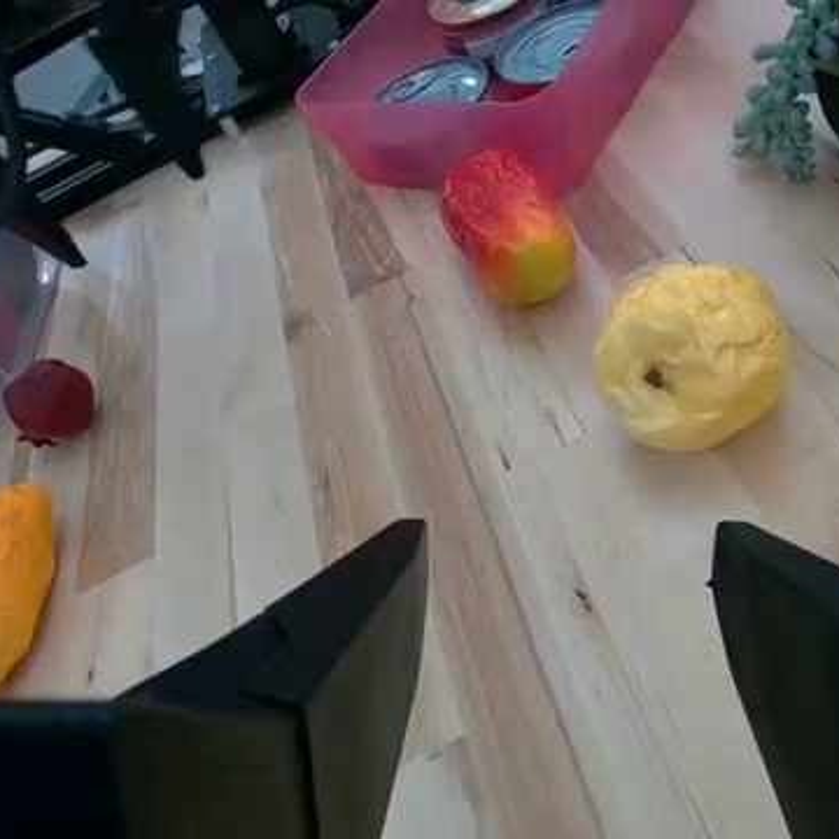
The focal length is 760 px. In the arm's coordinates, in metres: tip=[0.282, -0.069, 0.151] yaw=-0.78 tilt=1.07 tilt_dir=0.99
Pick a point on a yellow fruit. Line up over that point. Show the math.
Yellow fruit: at (693, 355)
Going straight down, the gripper lands at: (713, 806)
Offset right in the picture ~ 0.022 m, ignoring height (the point only appears left of the landing spot because of the viewpoint)
Offset up in the picture ~ 0.131 m
Picture right, in the arm's axes = (cos(yaw), sin(yaw)) = (cos(-0.78), sin(-0.78)) = (0.711, -0.703)
Picture up, in the arm's axes = (-sin(yaw), cos(yaw)) = (0.703, 0.711)
Move = offset right * picture right + offset up * picture up = 0.022 * (0.711, -0.703) + 0.131 * (0.703, 0.711) = (0.108, 0.078) m
Target = tip + move = (0.282, -0.069) + (0.108, 0.078) = (0.390, 0.009) m
Distance to move = sqrt(0.108**2 + 0.078**2) = 0.133 m
Already lined up (within 0.02 m)? 0.133 >= 0.02, so no
